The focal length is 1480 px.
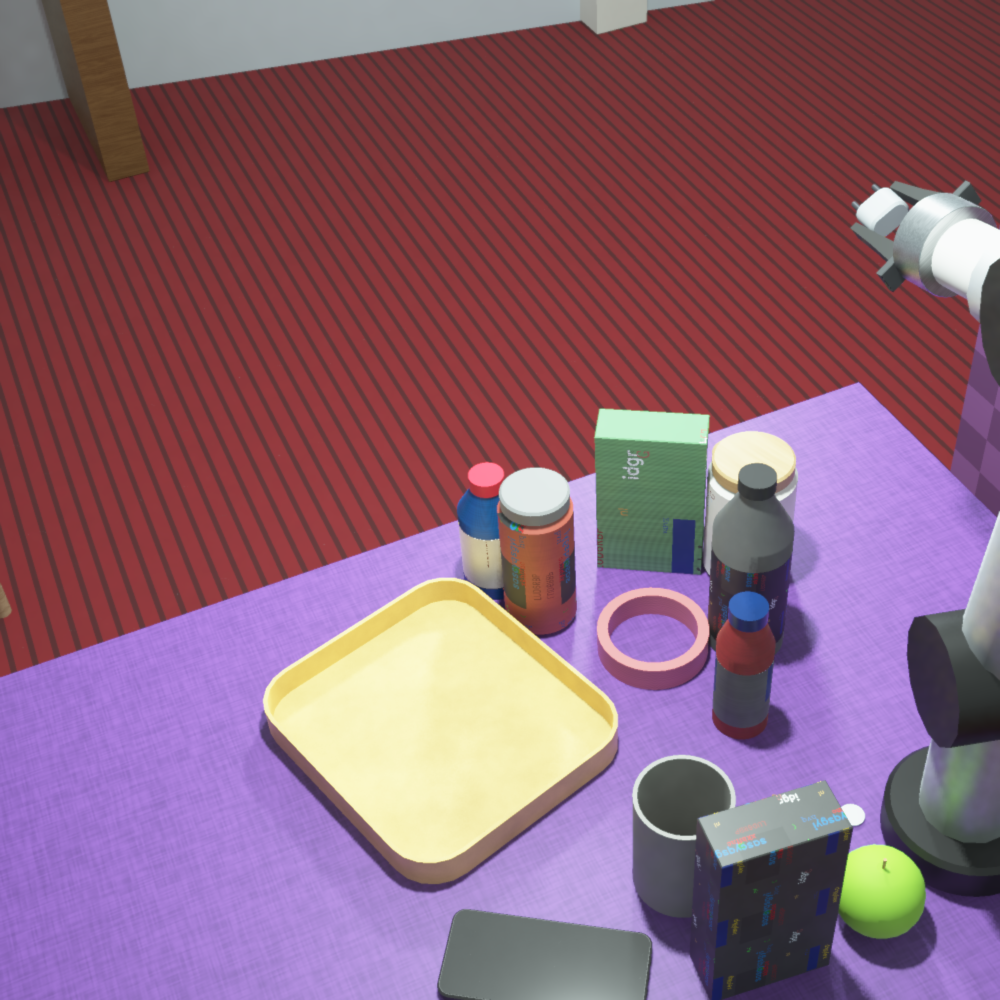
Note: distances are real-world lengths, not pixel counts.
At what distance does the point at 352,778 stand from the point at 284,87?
2895 millimetres

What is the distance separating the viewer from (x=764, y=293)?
9.798ft

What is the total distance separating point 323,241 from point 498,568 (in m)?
2.06

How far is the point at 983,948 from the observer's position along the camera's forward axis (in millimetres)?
1044

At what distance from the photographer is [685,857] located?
1023mm

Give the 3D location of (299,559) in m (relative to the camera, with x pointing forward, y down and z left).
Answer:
(2.509, 0.101, 0.339)

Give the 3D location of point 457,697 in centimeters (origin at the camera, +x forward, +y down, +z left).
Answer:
(123.4, 16.4, 3.5)

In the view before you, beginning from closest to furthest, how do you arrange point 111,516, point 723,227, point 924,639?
1. point 924,639
2. point 111,516
3. point 723,227

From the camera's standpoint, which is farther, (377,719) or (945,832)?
(377,719)

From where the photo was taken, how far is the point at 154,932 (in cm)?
109.2

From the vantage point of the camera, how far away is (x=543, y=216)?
3.24m

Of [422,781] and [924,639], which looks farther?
[422,781]

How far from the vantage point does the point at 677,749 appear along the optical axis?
3.891 feet

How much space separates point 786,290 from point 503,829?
2.07 metres

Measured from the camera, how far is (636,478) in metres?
1.26

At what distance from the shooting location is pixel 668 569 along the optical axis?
1325 millimetres

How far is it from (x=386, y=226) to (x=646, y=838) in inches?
94.36
